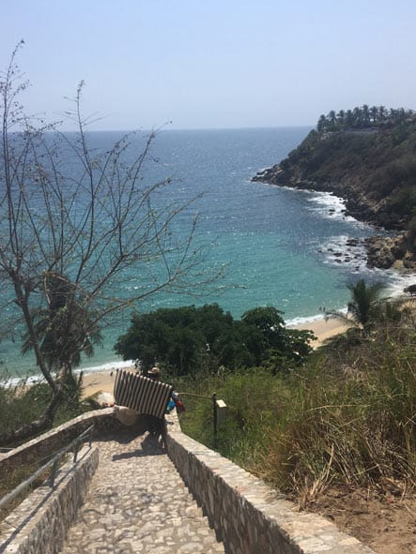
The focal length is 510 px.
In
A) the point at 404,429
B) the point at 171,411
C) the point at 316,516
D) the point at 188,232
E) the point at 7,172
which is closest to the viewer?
the point at 316,516

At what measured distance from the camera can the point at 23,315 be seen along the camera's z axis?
8.36 m

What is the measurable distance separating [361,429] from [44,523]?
334 cm

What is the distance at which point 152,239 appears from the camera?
8581 millimetres

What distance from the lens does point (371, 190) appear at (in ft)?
242

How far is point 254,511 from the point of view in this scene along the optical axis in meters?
4.61

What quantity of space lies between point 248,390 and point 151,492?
4232 mm

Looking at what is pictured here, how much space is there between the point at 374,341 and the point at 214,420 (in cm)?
485

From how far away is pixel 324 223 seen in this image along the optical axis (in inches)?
2575

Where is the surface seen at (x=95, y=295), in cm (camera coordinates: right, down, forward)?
(-188, 31, 849)

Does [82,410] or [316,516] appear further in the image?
[82,410]

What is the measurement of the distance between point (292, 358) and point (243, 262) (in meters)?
27.5

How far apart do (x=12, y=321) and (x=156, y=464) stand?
398 centimetres

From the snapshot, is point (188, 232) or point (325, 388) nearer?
point (325, 388)

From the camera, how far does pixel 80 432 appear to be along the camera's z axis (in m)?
11.1

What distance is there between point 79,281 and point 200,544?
4.56 metres

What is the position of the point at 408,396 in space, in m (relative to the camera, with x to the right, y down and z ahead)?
(2.02, 1.20, 5.14)

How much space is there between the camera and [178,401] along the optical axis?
11931 millimetres

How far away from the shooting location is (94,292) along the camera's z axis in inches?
321

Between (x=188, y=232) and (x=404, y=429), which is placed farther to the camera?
(x=188, y=232)

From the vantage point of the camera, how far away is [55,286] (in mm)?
8669

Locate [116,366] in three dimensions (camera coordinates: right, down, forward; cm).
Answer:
(-562, 556, 3158)

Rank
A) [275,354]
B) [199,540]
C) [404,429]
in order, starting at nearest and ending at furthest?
[404,429] < [199,540] < [275,354]
